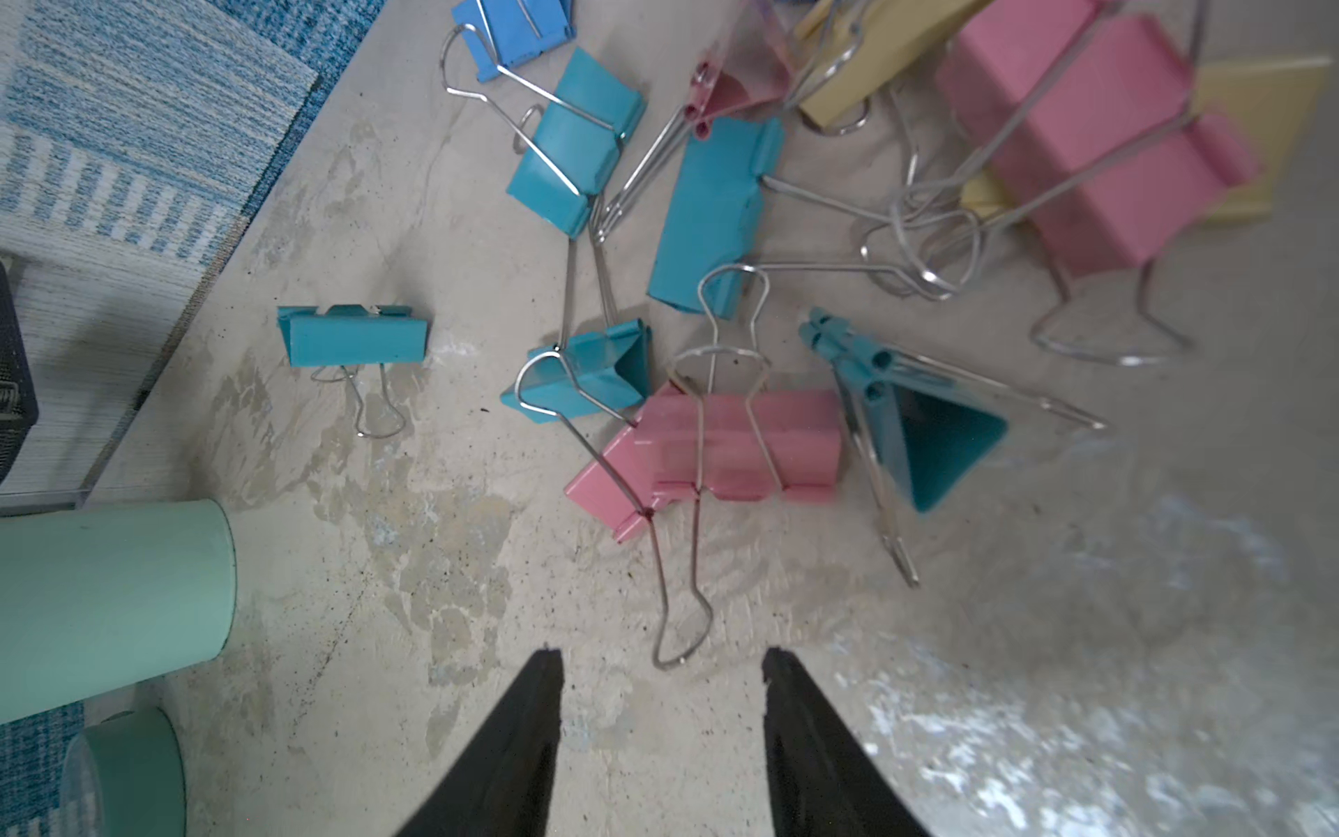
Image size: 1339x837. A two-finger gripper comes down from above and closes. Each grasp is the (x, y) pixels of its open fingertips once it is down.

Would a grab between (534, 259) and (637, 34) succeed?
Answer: Yes

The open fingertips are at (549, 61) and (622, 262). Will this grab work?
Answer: No

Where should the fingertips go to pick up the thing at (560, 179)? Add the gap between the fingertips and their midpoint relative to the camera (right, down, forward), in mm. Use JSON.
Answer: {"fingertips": [[537, 236], [623, 54]], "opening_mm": 66, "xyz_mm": [-31, -92, 175]}

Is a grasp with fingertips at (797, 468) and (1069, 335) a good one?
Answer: Yes

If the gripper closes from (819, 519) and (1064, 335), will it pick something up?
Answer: Yes

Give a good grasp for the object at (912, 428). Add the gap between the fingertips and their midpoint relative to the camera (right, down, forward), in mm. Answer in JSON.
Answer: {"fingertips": [[810, 437], [969, 321]], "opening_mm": 40, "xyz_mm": [50, -7, 106]}

